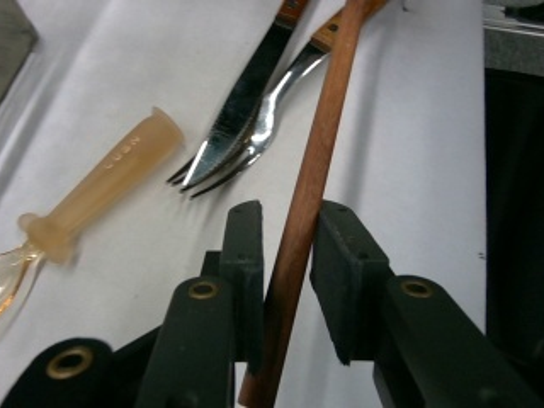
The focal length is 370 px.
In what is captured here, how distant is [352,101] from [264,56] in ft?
0.166

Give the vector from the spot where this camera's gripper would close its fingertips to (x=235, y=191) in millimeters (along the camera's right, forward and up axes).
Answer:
(-22, 57, 13)

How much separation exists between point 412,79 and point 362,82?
0.027 meters

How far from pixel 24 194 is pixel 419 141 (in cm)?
19.0

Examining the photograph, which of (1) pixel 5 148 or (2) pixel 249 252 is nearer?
(2) pixel 249 252

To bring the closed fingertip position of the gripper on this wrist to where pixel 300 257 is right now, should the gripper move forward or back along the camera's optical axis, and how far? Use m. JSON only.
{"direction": "back", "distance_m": 0.021}

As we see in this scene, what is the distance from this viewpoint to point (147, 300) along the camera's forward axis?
0.151 meters

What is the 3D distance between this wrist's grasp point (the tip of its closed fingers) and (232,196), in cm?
6.2

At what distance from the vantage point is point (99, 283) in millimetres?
153

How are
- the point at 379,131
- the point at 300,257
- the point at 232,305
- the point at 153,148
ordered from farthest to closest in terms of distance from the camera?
the point at 379,131
the point at 153,148
the point at 300,257
the point at 232,305

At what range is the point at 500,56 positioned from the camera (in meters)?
1.022

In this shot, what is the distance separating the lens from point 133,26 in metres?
0.205

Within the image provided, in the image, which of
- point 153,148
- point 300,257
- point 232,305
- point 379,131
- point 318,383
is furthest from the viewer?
point 379,131

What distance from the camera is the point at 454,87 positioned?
0.652 feet

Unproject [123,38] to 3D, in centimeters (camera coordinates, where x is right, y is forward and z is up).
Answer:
(-8.3, 20.2, 9.2)

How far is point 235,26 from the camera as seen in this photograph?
0.682 ft

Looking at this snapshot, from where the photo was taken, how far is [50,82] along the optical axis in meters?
0.189

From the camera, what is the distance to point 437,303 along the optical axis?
0.214 ft

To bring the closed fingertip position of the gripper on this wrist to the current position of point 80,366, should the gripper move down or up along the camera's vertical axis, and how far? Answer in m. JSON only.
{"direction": "down", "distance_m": 0.017}

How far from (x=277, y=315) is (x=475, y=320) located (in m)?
0.109

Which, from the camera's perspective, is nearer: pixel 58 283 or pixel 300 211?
pixel 300 211

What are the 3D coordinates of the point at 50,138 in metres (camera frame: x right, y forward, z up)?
(-0.109, 0.177, 0.032)

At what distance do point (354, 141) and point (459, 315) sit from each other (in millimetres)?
131

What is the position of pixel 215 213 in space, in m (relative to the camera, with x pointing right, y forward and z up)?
(-0.026, 0.167, -0.004)

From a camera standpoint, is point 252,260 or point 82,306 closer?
point 252,260

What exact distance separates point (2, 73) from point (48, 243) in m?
0.094

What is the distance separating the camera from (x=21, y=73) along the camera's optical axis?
189 mm
